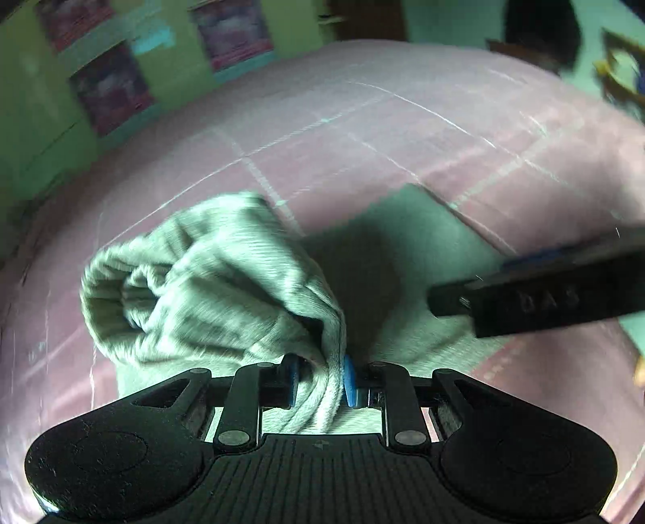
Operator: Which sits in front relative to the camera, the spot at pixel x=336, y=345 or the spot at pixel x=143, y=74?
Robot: The spot at pixel x=336, y=345
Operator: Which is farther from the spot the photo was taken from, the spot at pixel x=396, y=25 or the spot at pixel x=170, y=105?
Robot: The spot at pixel x=396, y=25
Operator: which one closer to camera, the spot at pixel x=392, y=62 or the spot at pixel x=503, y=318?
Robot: The spot at pixel x=503, y=318
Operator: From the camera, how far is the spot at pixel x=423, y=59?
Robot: 0.62 meters
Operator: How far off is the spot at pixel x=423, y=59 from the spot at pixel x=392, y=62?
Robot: 0.09 meters
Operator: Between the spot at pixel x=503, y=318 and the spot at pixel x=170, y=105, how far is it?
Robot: 1.90 meters
